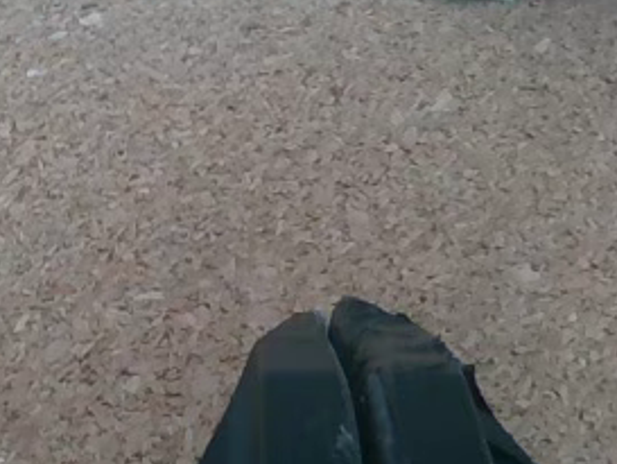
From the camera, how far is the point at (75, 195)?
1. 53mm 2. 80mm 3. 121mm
3
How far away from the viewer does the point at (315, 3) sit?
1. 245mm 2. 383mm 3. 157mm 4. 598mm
3
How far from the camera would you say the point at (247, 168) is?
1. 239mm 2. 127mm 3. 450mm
2
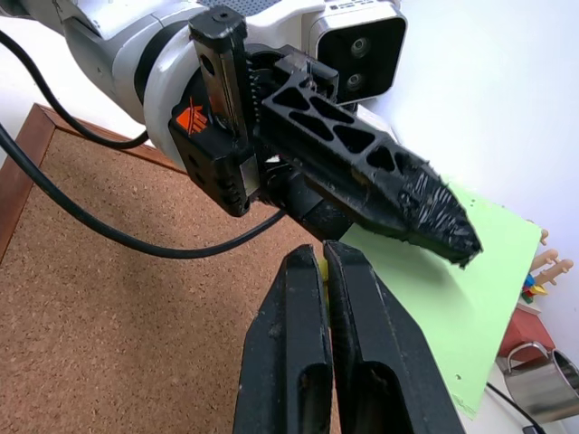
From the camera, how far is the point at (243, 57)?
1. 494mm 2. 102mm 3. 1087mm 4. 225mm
2
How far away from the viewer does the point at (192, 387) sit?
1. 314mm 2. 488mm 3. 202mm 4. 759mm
3
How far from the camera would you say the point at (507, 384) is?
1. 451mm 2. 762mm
1
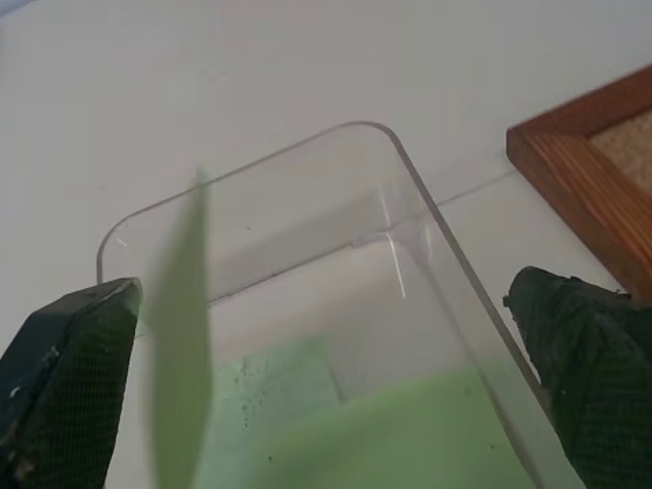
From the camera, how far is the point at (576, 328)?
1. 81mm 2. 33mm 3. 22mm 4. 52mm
1
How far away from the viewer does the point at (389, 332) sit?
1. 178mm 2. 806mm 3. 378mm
1
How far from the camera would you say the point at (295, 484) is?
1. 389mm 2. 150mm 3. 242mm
2
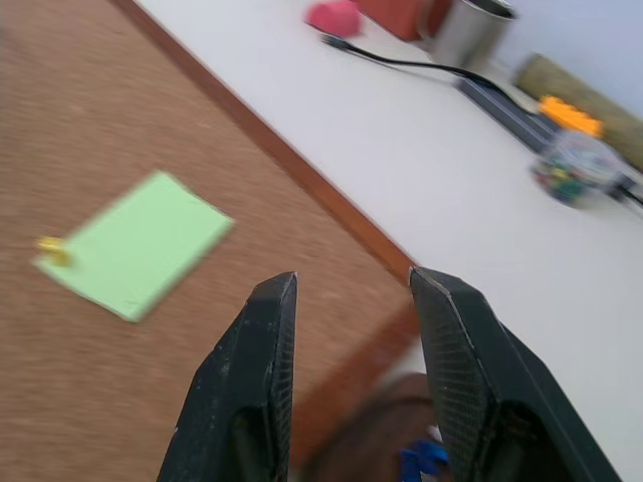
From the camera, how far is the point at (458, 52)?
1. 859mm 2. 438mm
2
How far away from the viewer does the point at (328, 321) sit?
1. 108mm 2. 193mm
2
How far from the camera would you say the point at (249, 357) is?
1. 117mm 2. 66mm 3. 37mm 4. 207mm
2
